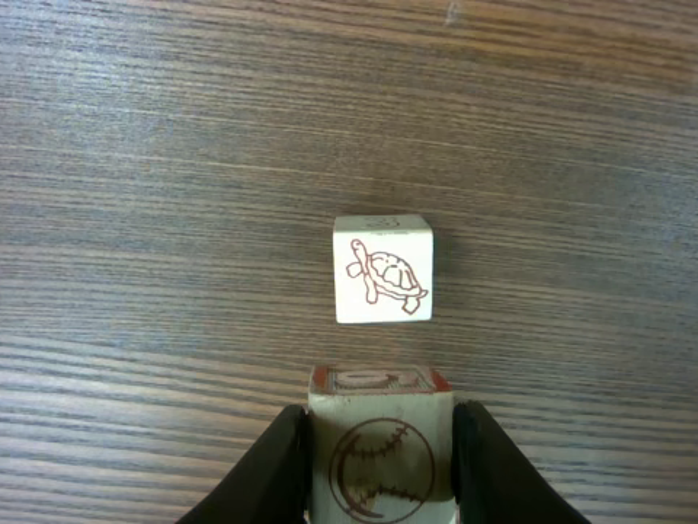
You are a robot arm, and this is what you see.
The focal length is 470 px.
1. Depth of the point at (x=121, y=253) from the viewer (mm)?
About 175 mm.
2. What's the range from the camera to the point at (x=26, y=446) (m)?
That's 0.196 m.
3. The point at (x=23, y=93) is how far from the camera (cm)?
Around 16.2 cm.
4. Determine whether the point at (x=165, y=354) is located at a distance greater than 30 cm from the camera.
no
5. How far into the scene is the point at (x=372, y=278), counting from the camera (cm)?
That's 14.5 cm.
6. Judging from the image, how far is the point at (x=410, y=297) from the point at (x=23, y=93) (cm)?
My estimate is 14.3 cm.
